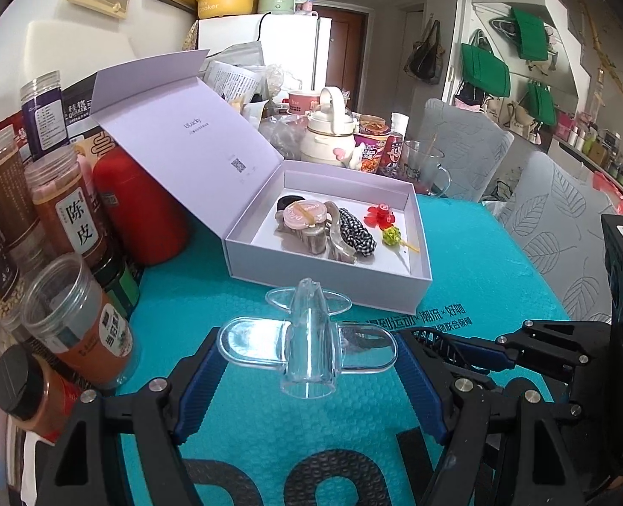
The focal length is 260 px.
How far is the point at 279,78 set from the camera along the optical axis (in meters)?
0.617

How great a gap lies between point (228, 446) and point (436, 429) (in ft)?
0.577

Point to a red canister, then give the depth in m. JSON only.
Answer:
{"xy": [139, 212], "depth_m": 0.250}

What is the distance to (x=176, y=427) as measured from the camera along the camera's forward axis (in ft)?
0.185

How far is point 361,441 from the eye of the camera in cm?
17.2

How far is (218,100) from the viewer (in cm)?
34.9

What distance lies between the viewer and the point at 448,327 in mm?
266

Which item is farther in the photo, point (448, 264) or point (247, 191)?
point (448, 264)

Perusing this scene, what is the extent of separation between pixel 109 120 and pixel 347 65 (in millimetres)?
3931

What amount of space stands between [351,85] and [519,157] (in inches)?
105.28

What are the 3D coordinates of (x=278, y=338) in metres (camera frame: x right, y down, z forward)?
(-0.013, 0.035, 0.102)

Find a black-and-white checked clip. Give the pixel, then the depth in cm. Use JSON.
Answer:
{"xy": [354, 231], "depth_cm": 34.0}

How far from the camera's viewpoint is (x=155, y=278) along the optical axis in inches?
11.30

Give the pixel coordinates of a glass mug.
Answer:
(427, 171)

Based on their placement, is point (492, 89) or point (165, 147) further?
point (492, 89)

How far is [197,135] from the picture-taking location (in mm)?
286

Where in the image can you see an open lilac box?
(416, 271)

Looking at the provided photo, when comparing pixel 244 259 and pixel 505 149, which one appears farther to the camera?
pixel 505 149

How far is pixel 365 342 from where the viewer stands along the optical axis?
107 millimetres

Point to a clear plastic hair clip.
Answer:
(310, 344)

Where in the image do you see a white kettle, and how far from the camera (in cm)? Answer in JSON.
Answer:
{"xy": [329, 135], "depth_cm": 39.7}

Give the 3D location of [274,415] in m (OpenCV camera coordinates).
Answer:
(-0.030, 0.135, 0.187)

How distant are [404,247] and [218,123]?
0.319 meters
